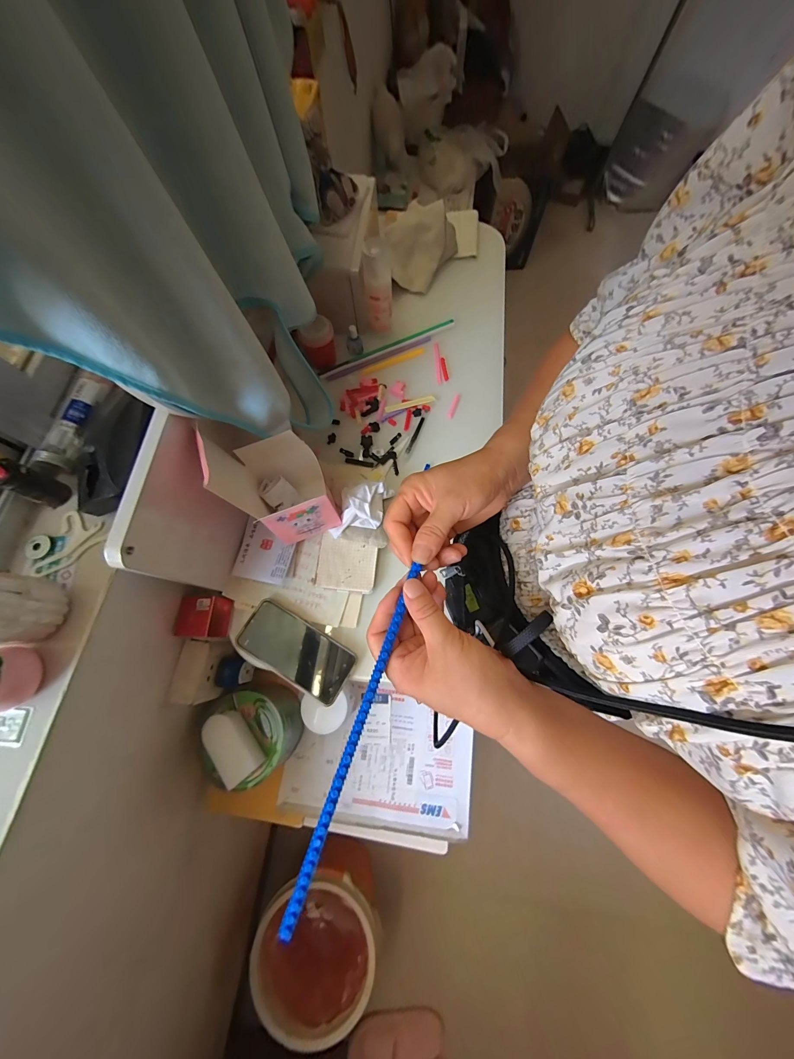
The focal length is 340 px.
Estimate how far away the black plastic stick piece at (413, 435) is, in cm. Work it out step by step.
Endpoints: (424, 416), (406, 454)
Real size ≈ 7.2 cm
Apparent size = sqrt((424 - 406)^2 + (454 - 416)^2) = 42 px
Distance = focal length * real size / apparent size = 340 * 7.2 / 42 = 58.3 cm
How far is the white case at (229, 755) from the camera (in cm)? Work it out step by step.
Endpoints: (213, 714), (247, 778)
Real size ≈ 10.5 cm
Apparent size = sqrt((247 - 213)^2 + (778 - 714)^2) = 72 px
Distance = focal length * real size / apparent size = 340 * 10.5 / 72 = 49.6 cm
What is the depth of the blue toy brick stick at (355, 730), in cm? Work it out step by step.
Endpoints: (420, 563), (281, 943)
Real size ≈ 27.6 cm
Apparent size = sqrt((420 - 281)^2 + (943 - 563)^2) = 405 px
Distance = focal length * real size / apparent size = 340 * 27.6 / 405 = 23.2 cm
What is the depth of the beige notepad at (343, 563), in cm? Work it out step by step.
Endpoints: (317, 559), (376, 568)
Real size ≈ 9.0 cm
Apparent size = sqrt((376 - 317)^2 + (568 - 559)^2) = 60 px
Distance = focal length * real size / apparent size = 340 * 9.0 / 60 = 51.0 cm
